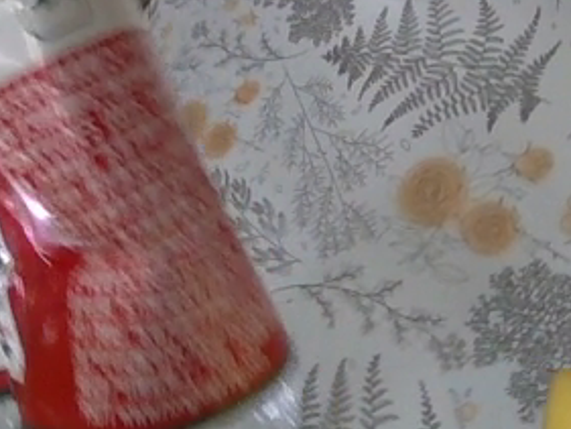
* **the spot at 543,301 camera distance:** 15.2 in.
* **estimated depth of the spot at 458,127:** 17.6 in.
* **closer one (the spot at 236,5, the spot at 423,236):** The spot at 423,236.
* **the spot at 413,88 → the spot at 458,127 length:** 1.7 in.
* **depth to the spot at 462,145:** 17.4 in.
